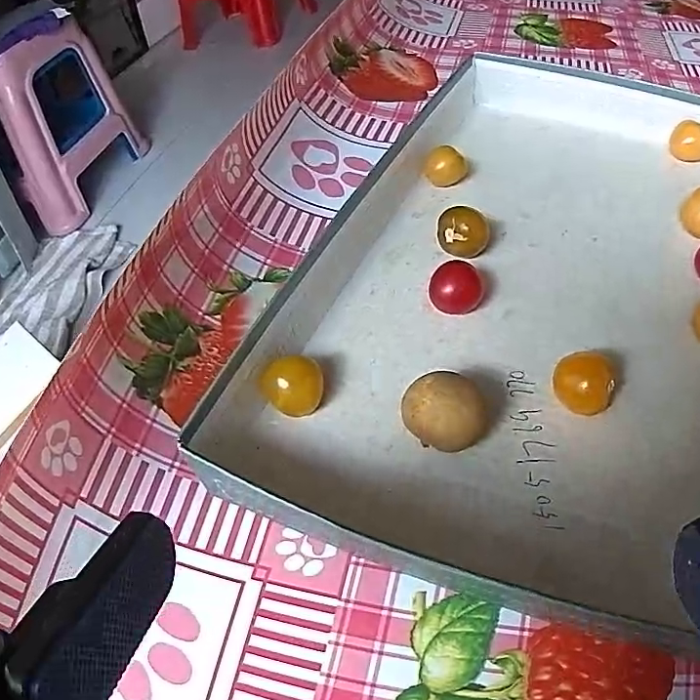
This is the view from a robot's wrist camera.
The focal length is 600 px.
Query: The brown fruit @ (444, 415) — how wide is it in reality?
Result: Approx. 1.1 in
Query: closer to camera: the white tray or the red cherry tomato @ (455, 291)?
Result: The red cherry tomato
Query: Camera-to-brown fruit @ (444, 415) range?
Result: Approx. 7.4 in
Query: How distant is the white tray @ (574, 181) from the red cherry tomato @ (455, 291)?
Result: Approx. 4.5 in
